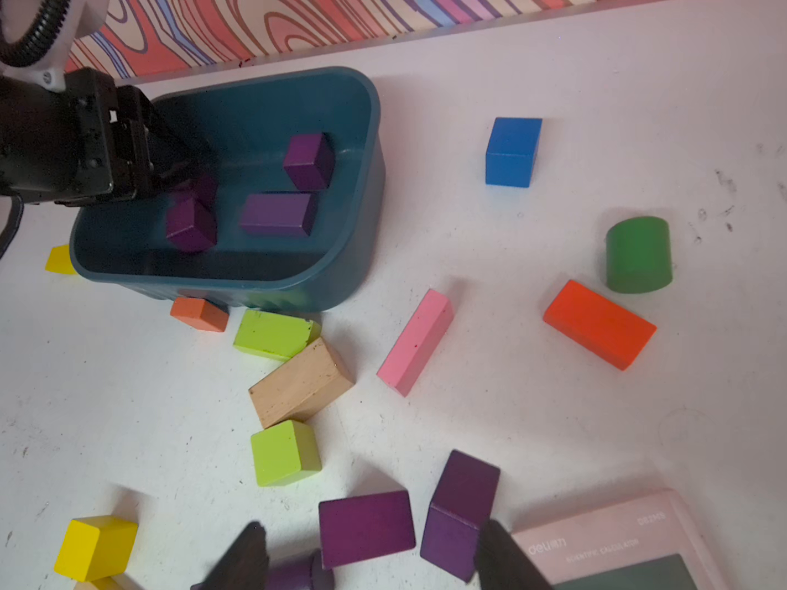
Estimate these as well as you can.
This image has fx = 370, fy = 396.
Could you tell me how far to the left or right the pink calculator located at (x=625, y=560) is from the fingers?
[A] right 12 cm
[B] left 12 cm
A
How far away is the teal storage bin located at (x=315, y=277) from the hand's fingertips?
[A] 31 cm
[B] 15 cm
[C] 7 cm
B
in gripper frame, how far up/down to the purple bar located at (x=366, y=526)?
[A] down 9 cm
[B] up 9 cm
A
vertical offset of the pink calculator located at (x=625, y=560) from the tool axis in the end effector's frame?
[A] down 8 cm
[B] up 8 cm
A
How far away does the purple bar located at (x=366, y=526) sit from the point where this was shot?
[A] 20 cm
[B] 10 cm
A
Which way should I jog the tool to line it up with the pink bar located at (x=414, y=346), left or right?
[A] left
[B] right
B
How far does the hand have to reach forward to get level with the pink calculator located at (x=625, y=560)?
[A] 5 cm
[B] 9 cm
A
